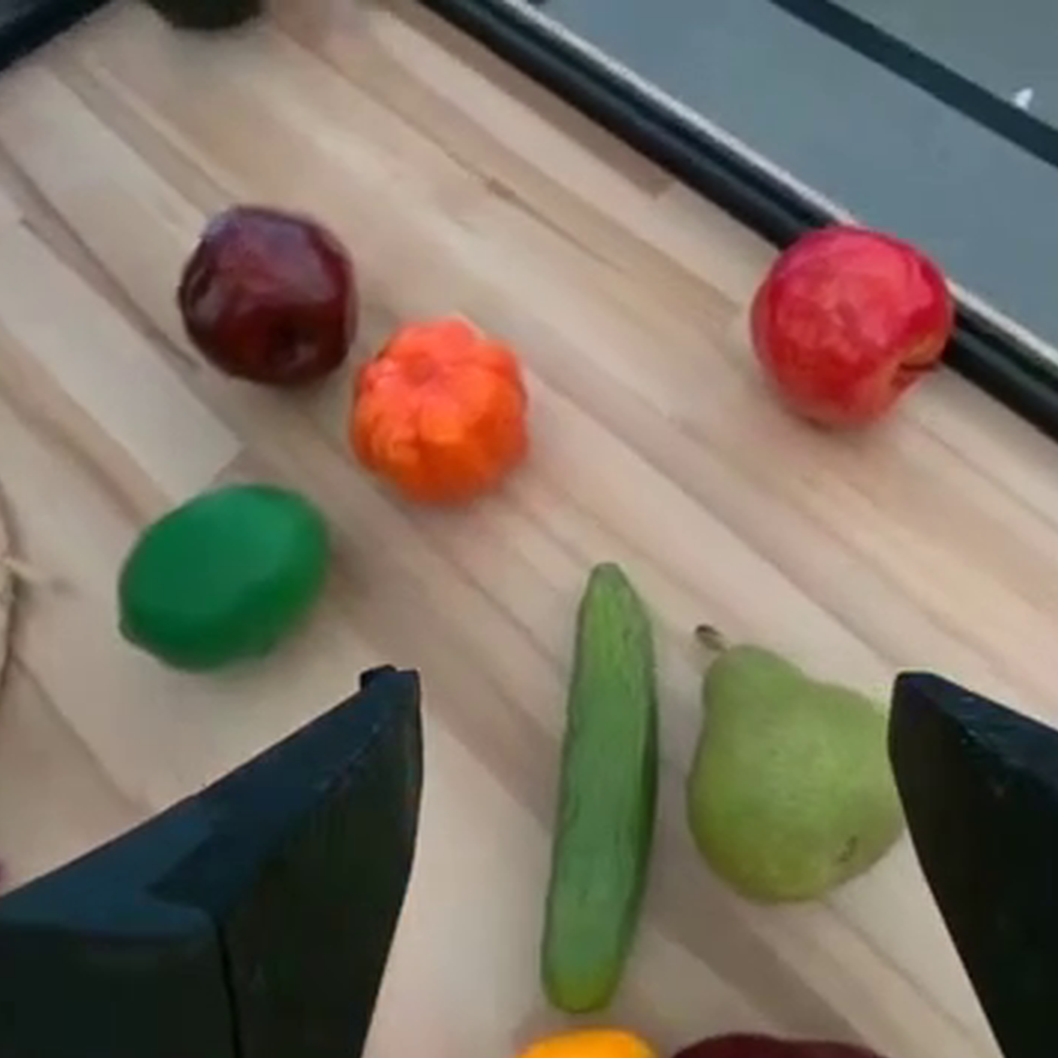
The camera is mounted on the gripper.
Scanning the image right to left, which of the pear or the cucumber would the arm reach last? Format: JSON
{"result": "the cucumber"}

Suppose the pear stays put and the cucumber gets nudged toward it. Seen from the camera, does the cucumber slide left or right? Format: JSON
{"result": "right"}

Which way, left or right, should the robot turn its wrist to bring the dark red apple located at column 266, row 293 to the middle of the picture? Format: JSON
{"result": "left"}

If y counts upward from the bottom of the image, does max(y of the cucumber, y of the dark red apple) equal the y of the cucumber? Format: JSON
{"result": "no"}

